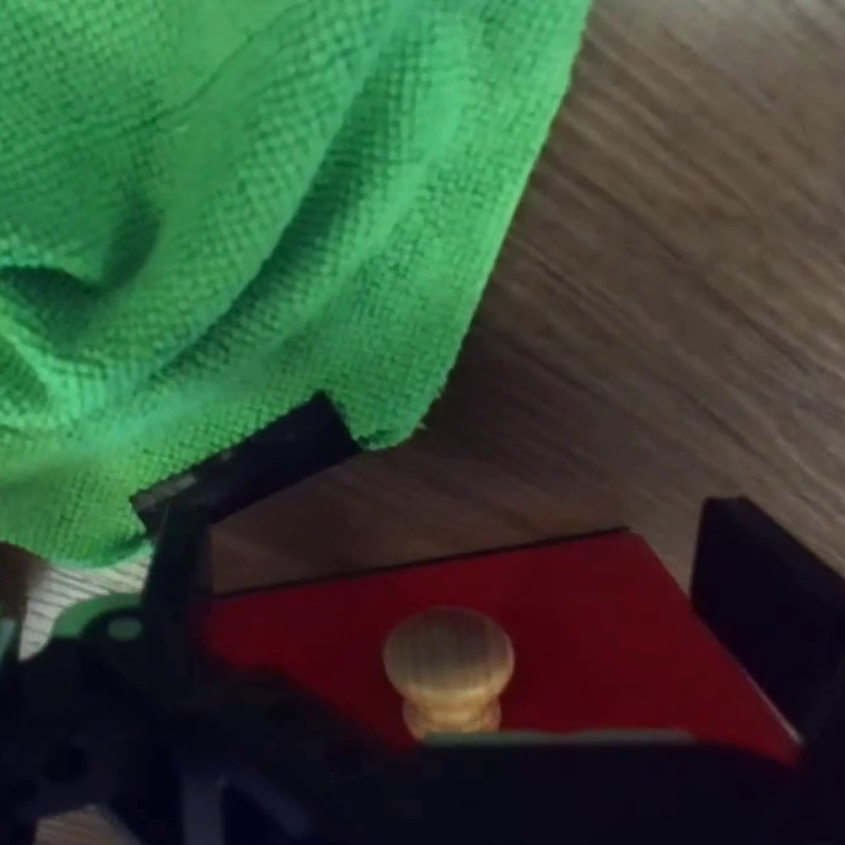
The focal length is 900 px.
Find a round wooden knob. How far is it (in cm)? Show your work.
Location: (448, 646)
Edges: (389, 678), (513, 663)
Apparent size = √((513 − 389)² + (678 − 663)²) = 125 px
Real size ≈ 2.2 cm
Depth = focal length × real size ÷ apparent size = 900 × 2.2 ÷ 125 = 15.8 cm
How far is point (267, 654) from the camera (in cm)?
19.2
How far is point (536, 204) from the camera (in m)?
0.170
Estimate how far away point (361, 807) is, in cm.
7.7
